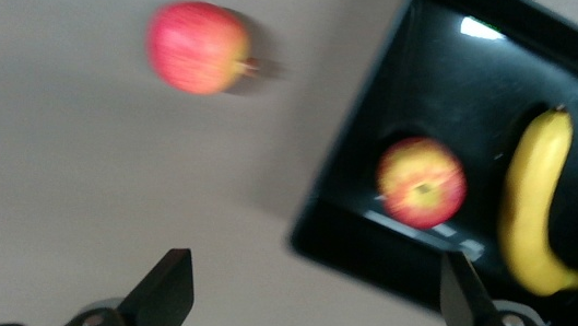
For the banana to get to the apple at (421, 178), it must be dragged across the image to the left.
Looking at the image, the banana is positioned relative to the apple in this vertical direction: down.
